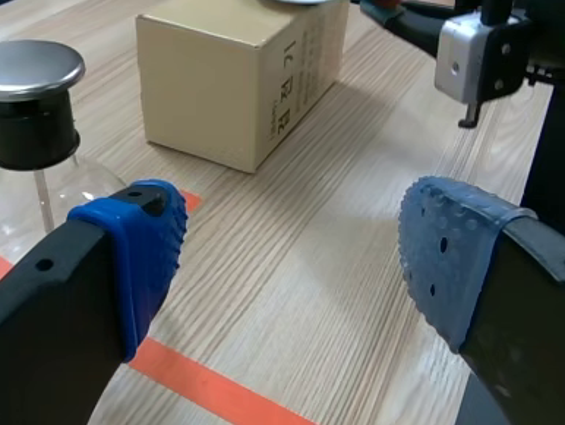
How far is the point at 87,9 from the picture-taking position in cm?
64.4

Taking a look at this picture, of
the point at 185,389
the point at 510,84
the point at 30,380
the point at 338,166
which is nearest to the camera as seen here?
the point at 30,380

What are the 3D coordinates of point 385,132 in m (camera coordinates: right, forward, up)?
(0.085, 0.484, 0.067)

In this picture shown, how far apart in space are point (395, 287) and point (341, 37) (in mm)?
259

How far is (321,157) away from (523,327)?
0.354 meters

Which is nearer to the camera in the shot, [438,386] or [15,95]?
[15,95]

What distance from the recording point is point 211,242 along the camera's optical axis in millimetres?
370

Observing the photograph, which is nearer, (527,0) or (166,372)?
(166,372)

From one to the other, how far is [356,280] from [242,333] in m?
0.080

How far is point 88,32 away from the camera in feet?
1.955

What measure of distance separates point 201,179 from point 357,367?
18.2 cm

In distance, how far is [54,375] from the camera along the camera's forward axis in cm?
9.3

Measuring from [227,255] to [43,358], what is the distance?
0.900 ft

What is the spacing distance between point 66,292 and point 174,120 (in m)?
0.347

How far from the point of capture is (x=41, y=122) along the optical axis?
0.224 m

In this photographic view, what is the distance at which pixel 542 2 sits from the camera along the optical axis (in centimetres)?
33.3

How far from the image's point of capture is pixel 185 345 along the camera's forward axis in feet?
1.018

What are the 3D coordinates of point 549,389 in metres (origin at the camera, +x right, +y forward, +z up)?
(0.043, 0.097, -0.029)

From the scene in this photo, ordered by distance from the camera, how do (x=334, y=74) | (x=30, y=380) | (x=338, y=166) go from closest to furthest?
1. (x=30, y=380)
2. (x=338, y=166)
3. (x=334, y=74)

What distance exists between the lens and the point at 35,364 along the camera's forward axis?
0.087m

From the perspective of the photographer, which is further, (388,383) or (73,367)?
(388,383)

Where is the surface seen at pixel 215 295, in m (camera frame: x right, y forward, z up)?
(-0.039, 0.338, -0.048)

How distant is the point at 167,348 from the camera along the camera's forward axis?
30.8 cm
